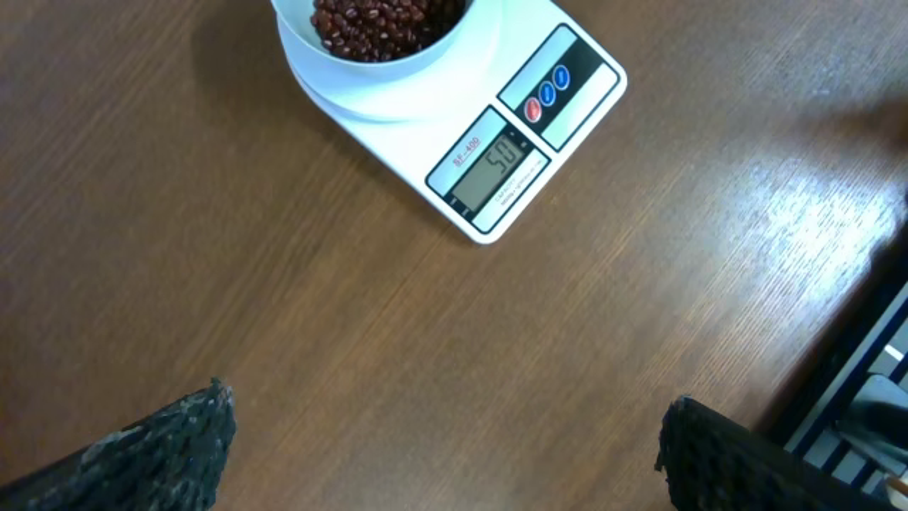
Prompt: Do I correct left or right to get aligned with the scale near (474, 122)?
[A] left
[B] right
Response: B

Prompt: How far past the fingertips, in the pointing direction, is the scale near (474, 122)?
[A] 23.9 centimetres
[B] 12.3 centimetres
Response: A

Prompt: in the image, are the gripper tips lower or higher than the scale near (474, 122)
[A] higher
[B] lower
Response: B

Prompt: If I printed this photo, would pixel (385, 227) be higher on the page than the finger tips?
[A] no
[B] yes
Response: B

